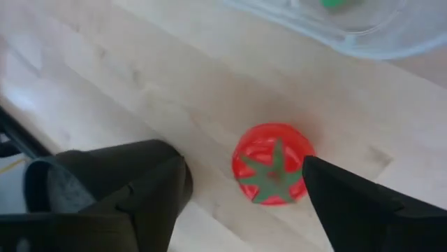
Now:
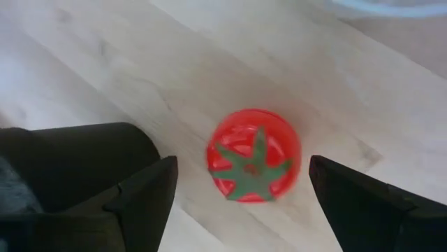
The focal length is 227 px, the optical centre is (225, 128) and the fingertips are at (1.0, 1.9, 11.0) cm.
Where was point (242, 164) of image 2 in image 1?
[264, 171]
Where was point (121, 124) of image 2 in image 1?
[152, 141]
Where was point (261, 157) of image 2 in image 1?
[280, 164]
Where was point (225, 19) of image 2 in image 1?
[239, 47]
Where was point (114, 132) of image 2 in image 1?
[146, 149]
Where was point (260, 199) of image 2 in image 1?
[282, 202]
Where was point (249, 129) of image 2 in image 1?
[268, 140]
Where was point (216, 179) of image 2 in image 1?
[242, 185]
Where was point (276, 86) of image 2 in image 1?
[290, 102]
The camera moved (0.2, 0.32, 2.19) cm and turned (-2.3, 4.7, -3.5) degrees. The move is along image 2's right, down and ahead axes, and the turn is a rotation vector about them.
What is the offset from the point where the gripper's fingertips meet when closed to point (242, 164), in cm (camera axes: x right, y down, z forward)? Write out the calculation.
Match in image 1: (264, 171)
Lens distortion: small
Corrected for the turn = (264, 171) rotated by (2.3, -4.7, 3.5) degrees = (242, 163)
Parallax in y = 163 - 164 = -1 px, too small to triangulate
Depth by eye: about 11.8 cm
Right of the camera = (x - centre x) * depth / focal length = (242 - 225) * 11.8 / 227 = 0.9 cm
Down from the camera = (y - centre y) * depth / focal length = (164 - 128) * 11.8 / 227 = 1.9 cm
From the fingertips = (right, down, depth) - fingertips = (0.9, 1.9, 11.8) - (1.0, 1.9, 11.0) = (-0.1, 0.0, 0.8) cm
If I closed now, would that point be between the fingertips? maybe
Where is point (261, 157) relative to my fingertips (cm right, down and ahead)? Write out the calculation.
Match in image 1: (280, 164)
Lens distortion: small
Corrected for the turn = (280, 164) rotated by (2.3, -4.7, 3.5) degrees = (258, 157)
Parallax in x = 258 - 261 = -3 px, too small to triangulate
Depth by eye: about 11.5 cm
Right of the camera = (x - centre x) * depth / focal length = (261 - 225) * 11.5 / 227 = 1.8 cm
Down from the camera = (y - centre y) * depth / focal length = (157 - 128) * 11.5 / 227 = 1.5 cm
From the fingertips = (right, down, depth) - fingertips = (1.8, 1.5, 11.5) - (1.0, 1.9, 11.0) = (0.8, -0.4, 0.5) cm
If I closed now, would that point be between the fingertips? maybe
